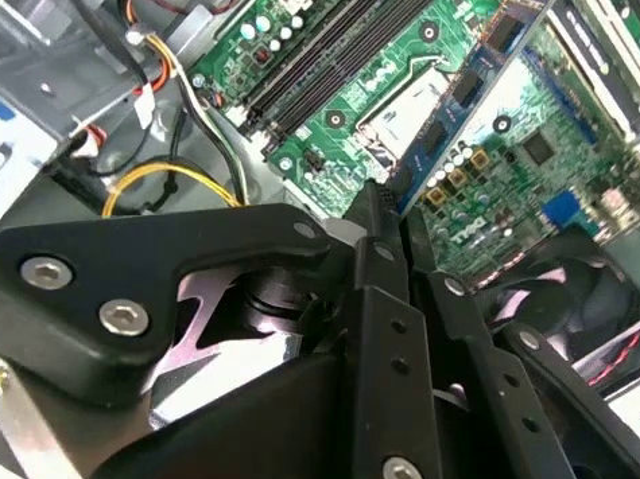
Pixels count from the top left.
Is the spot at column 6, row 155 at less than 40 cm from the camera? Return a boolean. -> True
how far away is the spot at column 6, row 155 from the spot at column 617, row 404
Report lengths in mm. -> Going straight from the spot at column 617, row 404 to the spot at column 6, row 155 covers 275 mm.
